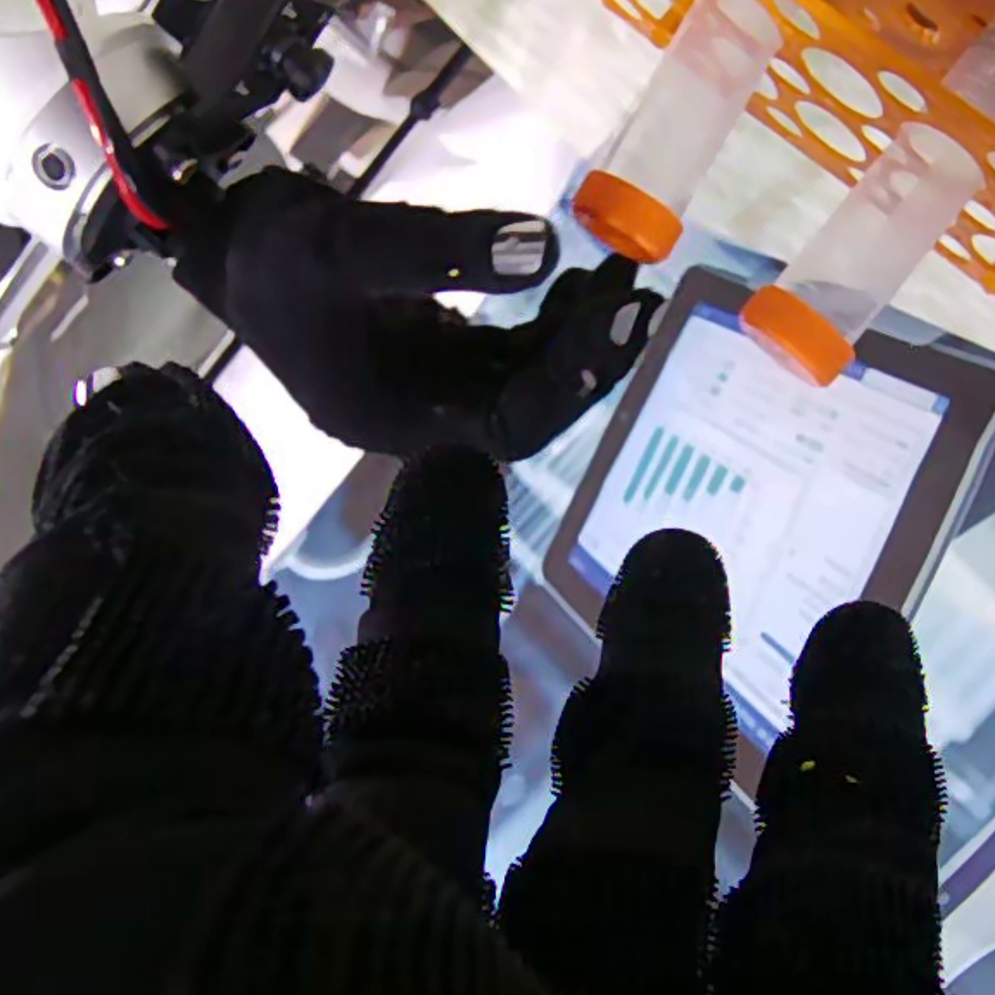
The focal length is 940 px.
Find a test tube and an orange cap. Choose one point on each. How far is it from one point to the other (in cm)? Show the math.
Test tube: at (807, 316), depth ~ 26.7 cm
Orange cap: at (631, 221), depth ~ 27.8 cm
Gap in the image plane ~ 5.8 cm
Depth gap = 27.8 - 26.7 = 1.1 cm
Straight-line distance = sqrt(gap in the image plane**2 + depth gap**2) = sqrt(5.8**2 + 1.1**2) = 5.9 cm
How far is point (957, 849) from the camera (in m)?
0.598
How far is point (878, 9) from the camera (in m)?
0.324
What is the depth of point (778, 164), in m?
0.597
